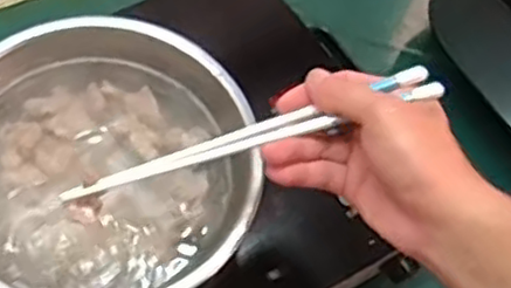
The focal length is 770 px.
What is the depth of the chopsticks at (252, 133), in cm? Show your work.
Edges: (58, 196), (437, 82)
Real size ~ 24.9 cm
Apparent size = sqrt((437 - 58)**2 + (196 - 82)**2) = 396 px
Depth = focal length * real size / apparent size = 770 * 24.9 / 396 = 48.4 cm
